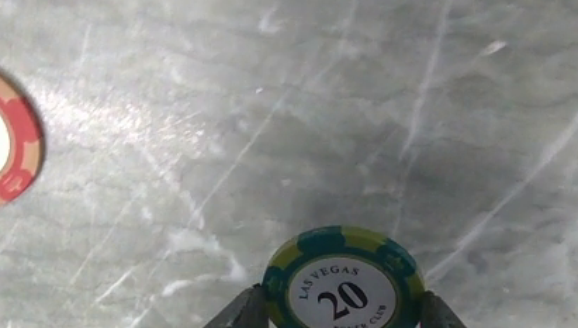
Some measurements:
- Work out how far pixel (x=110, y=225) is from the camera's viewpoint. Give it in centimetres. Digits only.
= 17.2
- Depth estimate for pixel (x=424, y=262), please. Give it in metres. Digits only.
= 0.173
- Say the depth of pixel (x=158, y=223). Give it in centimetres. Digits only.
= 17.1
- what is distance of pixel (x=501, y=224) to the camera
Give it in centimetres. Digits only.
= 16.8
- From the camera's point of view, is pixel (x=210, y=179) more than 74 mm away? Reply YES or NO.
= YES
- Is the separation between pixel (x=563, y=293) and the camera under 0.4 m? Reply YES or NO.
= YES
